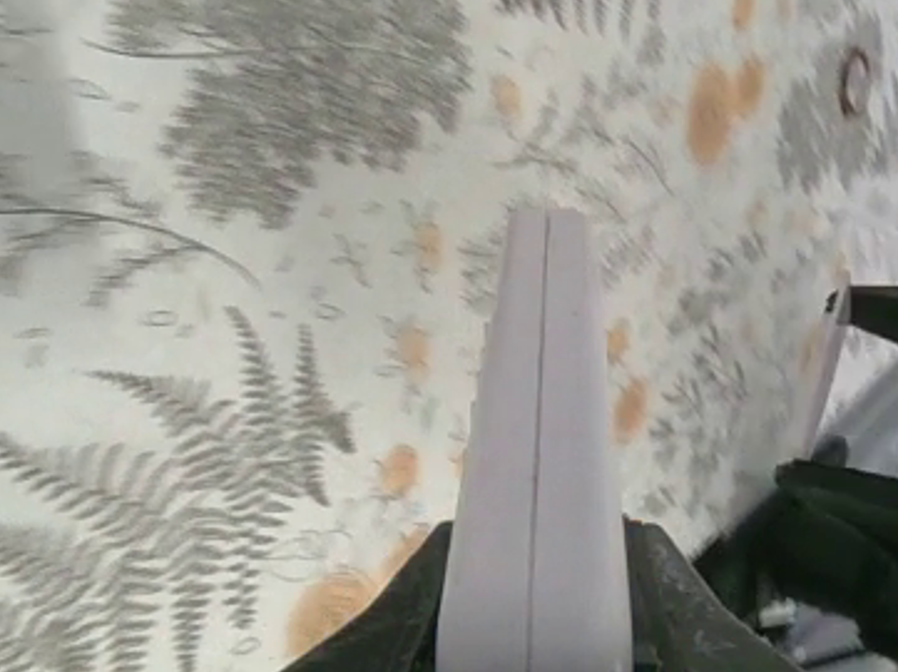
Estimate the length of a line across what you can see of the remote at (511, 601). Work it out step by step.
True size ≈ 1.6 cm
Edge pixels: (441, 601), (628, 601)
Size in the image = 628 − 441 = 187 px
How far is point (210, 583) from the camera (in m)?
0.31
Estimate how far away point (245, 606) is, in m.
0.33
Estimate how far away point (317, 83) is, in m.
0.30
